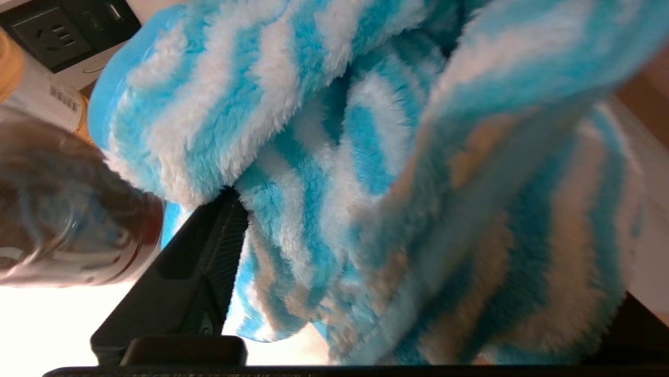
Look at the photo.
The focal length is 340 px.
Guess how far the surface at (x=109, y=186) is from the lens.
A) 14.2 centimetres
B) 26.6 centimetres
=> A
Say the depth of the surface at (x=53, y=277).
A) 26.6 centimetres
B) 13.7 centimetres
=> B
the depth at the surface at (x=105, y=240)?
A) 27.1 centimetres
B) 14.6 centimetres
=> B
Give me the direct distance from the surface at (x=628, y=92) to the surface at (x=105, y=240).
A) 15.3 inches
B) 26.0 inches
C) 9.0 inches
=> C
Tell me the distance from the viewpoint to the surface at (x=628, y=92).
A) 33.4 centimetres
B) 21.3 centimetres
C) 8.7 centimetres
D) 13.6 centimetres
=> D
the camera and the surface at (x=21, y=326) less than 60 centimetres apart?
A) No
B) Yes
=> B
